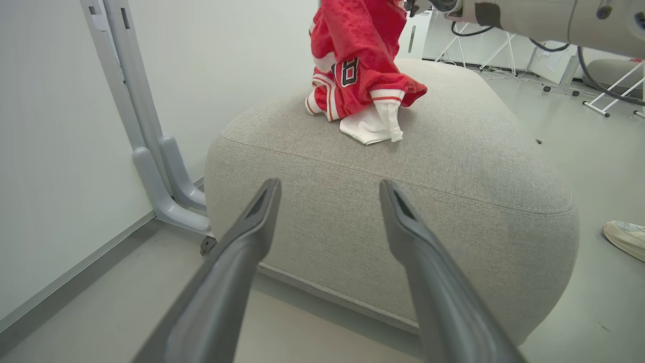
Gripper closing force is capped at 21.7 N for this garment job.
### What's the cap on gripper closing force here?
The gripper closing force is capped at 21.7 N.

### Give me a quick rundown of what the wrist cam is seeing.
Two dark grey gripper fingers point toward a large rounded upholstered seat with a red and white garment on top. Part of another robot arm comes in at the top right, apparently at the garment. Around it are a pale floor, a white panel on the left and some white stands in the background.

### How far does the surface at (404, 238) lie from the point of view of this shot in cm? A rough figure will do.
Roughly 8 centimeters

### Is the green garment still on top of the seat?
There's a garment on it, but it's red and white.

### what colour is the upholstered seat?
Light grey

